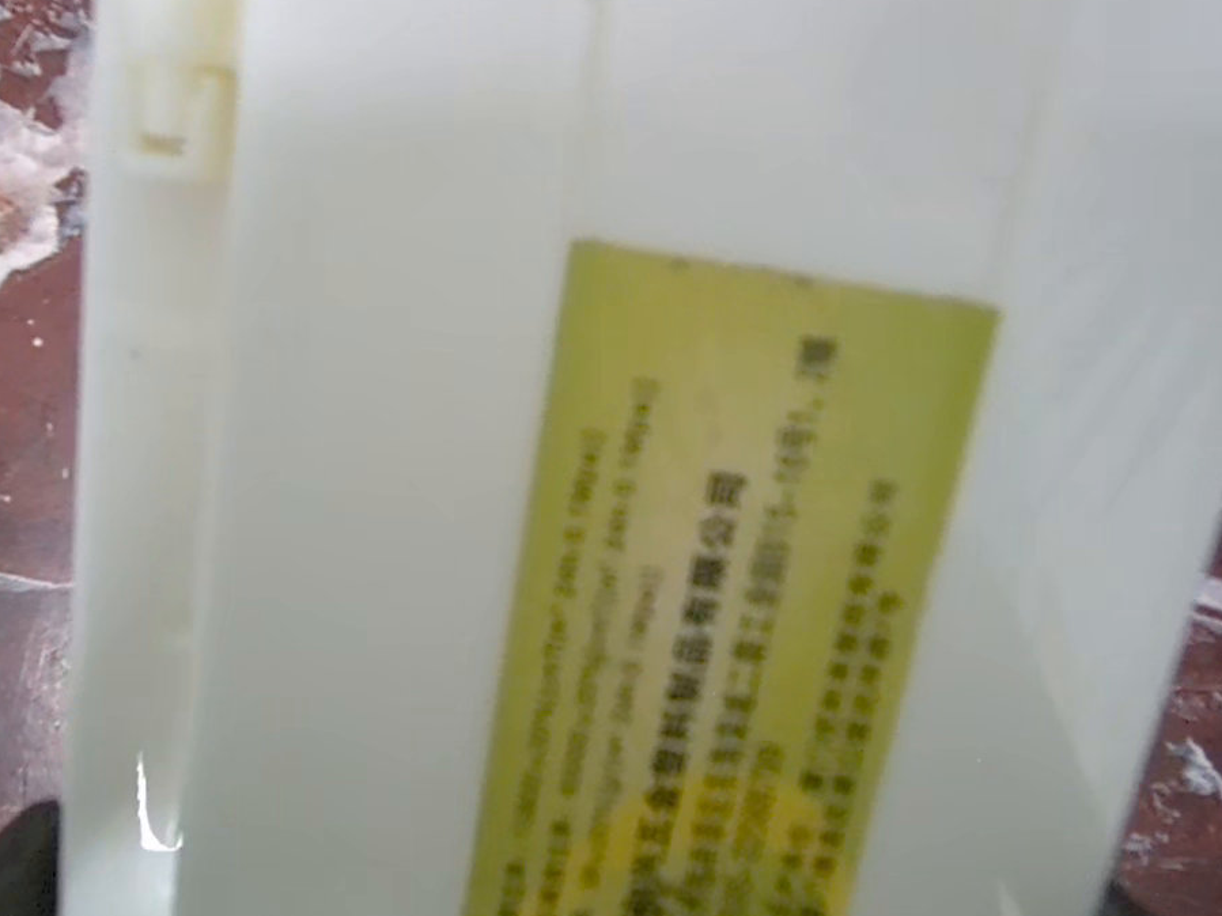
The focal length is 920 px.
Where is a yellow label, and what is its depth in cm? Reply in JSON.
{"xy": [763, 409], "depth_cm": 6.5}
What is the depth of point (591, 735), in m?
0.070
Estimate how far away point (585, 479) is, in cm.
6.6
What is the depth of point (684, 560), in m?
0.067
